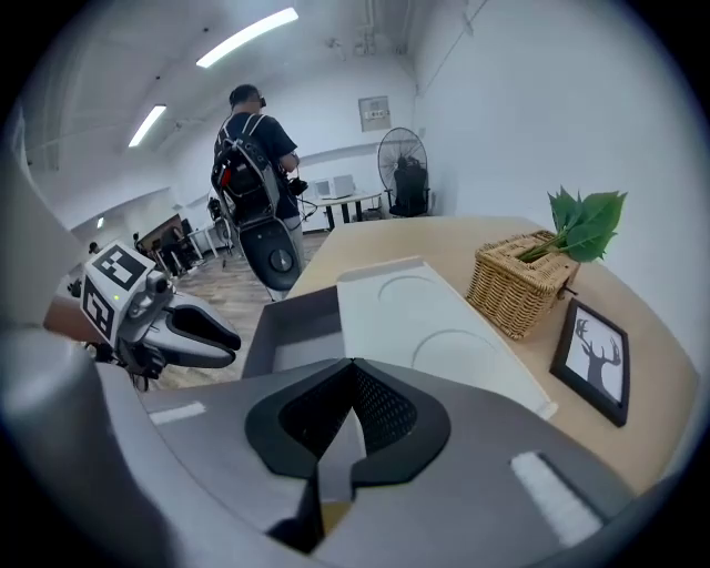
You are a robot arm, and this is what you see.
what depth is the spot at x=503, y=322 at
I need it in mm.
198 mm
Could you figure out which of the spot at x=460, y=236 and the spot at x=402, y=315 is farther away?
The spot at x=460, y=236
the spot at x=245, y=405 further from lens than the spot at x=405, y=254
(yes/no)
No
Looking at this photo, what's the depth of the spot at x=365, y=337, in mm?
159 mm
Not the pixel distance, the real one: how far is the spot at x=405, y=254 from the spot at x=460, y=236, in mm?
242 mm
distance from camera to the spot at x=465, y=315, in mm?
155 mm
I'd like to know the distance between the spot at x=365, y=337 and the spot at x=503, y=322. I need it in mm.
213 mm
